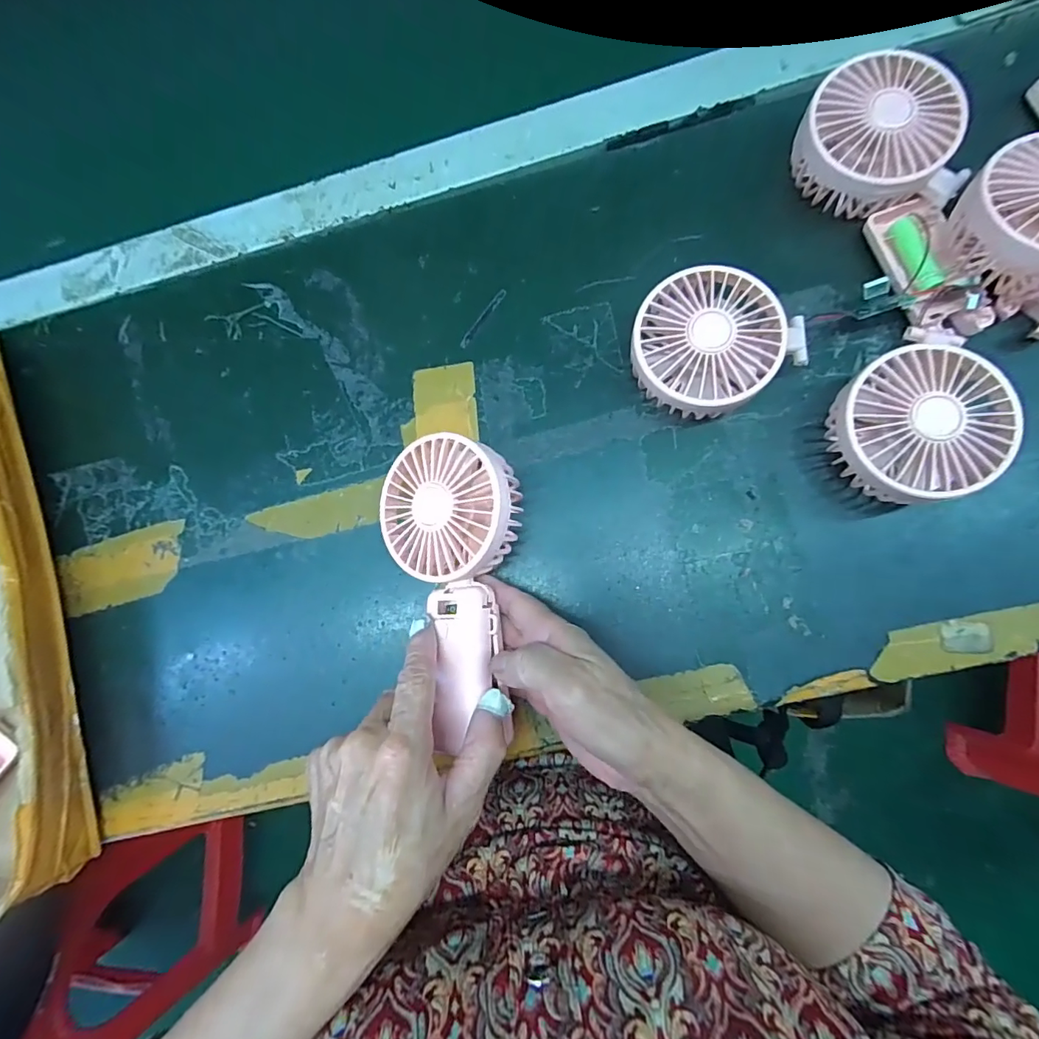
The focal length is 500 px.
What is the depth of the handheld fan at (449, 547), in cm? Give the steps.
Endpoints: (482, 443), (436, 752)
Physical size ≈ 18.0 cm
Apparent size = √((482 − 436)² + (752 − 443)²) = 312 px
Distance from the camera = focal length × physical size ÷ apparent size = 500 × 18.0 ÷ 312 = 28.8 cm
